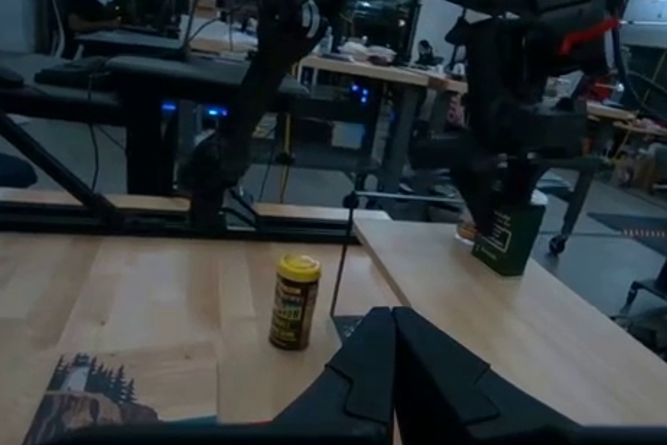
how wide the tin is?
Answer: Around 0.045 meters, I'd say.
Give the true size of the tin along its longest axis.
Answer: 0.074 meters.
